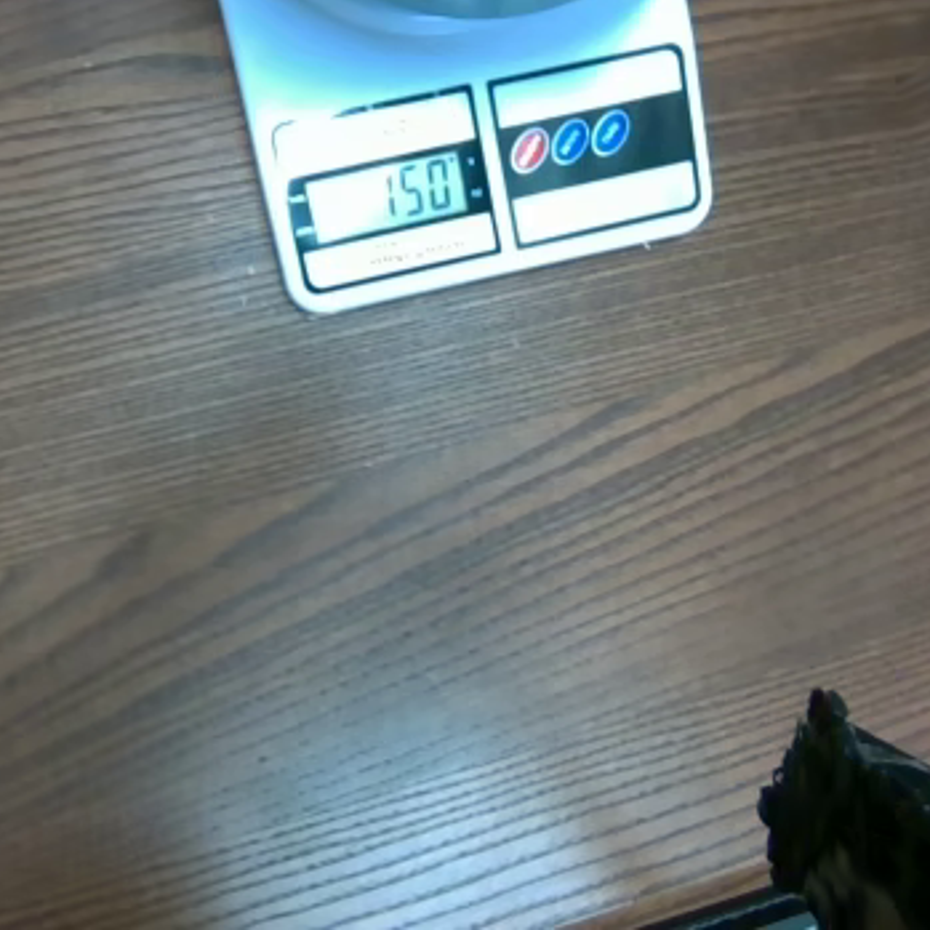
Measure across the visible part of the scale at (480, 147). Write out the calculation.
Physical size ≈ 15.3 cm
Opposite edges: (255, 146), (695, 50)
Apparent size = √((695 − 255)² + (146 − 50)²) = 450 px
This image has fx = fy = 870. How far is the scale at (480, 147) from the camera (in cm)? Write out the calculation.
Distance from the camera = focal length × physical size / apparent size = 870 × 15.3 / 450 = 29.6 cm
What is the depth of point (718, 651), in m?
0.335
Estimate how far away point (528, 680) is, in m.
0.329
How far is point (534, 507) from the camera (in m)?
0.323
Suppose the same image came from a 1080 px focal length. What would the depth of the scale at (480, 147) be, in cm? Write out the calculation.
Distance from the camera = focal length × physical size / apparent size = 1080 × 15.3 / 450 = 36.7 cm
